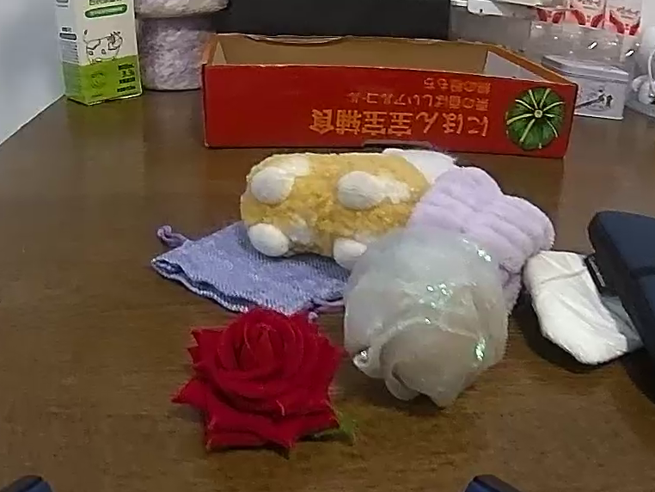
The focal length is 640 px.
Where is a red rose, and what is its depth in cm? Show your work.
Location: (259, 378)
Edge pixels: (188, 379), (335, 380)
Apparent span = √((335 − 188)² + (380 − 379)²) = 147 px
Actual span ≈ 5.4 cm
Distance = focal length × actual span / apparent span = 640 × 5.4 / 147 = 23.5 cm
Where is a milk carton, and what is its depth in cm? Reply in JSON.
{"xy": [95, 9], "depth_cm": 63.9}
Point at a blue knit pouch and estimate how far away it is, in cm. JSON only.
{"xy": [246, 267], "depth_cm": 32.6}
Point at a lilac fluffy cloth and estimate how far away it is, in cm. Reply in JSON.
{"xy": [486, 219], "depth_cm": 26.4}
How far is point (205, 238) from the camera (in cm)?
35.6
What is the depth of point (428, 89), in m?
0.494
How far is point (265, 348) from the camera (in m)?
0.223
